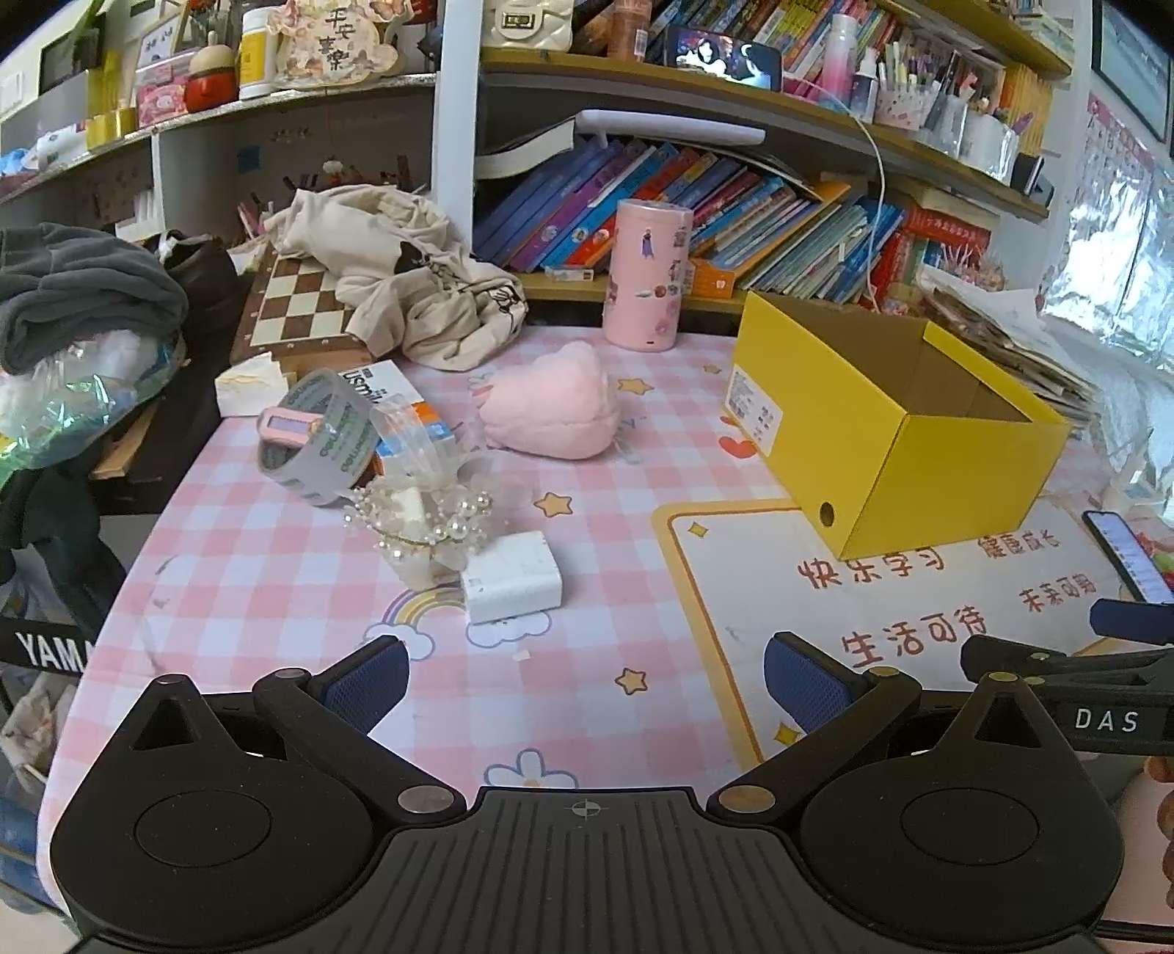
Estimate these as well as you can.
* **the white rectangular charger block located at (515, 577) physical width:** 5.1 cm
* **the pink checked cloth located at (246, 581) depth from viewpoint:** 29.0 cm
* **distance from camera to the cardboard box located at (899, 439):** 29.1 cm
